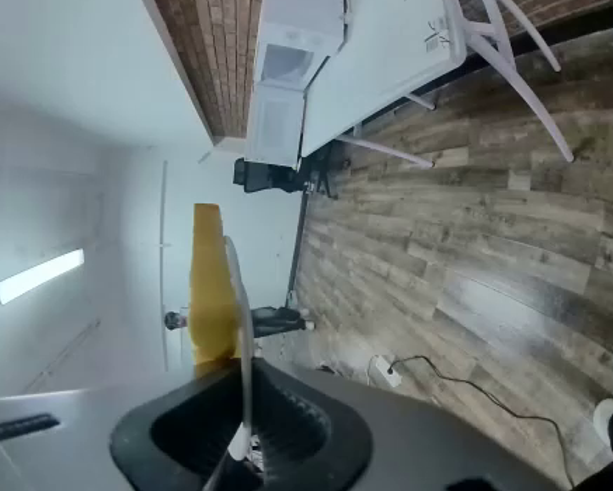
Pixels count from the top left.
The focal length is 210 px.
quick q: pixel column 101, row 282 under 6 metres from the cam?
yes
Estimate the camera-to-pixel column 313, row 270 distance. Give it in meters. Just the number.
2.70
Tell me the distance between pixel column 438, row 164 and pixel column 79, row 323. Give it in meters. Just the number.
4.68
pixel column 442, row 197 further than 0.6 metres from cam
yes
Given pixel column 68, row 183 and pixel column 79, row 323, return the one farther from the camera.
pixel column 79, row 323
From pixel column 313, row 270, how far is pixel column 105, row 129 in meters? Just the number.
2.99
